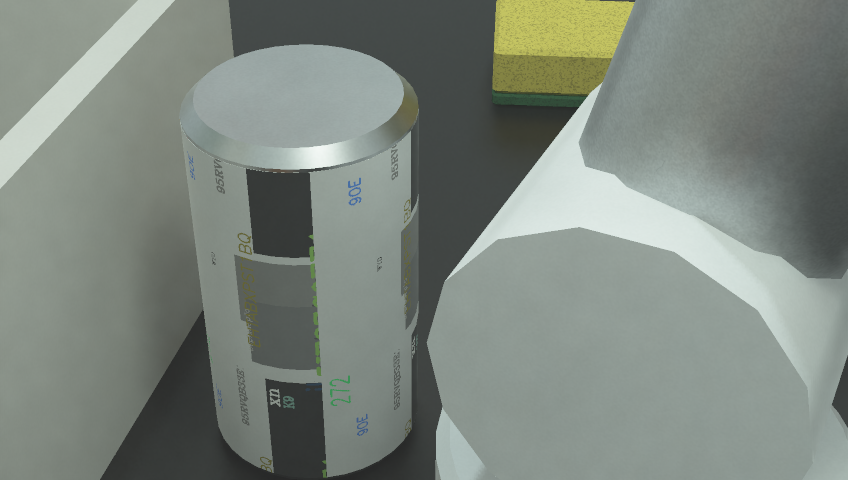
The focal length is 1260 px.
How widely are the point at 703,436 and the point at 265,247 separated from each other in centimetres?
12.6

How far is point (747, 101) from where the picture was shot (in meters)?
0.25

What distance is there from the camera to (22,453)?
0.34 m

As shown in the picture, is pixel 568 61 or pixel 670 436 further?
pixel 568 61

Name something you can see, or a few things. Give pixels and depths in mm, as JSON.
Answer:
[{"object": "can", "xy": [307, 255], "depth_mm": 340}]

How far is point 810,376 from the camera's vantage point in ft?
0.88

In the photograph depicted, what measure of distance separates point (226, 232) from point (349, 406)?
0.07m

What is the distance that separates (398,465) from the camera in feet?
1.32

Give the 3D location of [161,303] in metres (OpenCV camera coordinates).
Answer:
(-0.088, 0.021, 0.425)

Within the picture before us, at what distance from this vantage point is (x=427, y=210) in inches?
20.36

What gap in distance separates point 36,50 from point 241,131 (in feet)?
0.55

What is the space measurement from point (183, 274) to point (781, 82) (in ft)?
0.82

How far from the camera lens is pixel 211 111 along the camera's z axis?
0.34 metres

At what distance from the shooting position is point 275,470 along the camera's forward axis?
15.37 inches

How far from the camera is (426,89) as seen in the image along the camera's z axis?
0.60 metres

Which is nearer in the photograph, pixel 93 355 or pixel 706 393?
pixel 706 393

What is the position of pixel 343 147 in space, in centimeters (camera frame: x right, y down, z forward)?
(-2.1, -2.4, 32.7)

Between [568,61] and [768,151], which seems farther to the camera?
[568,61]
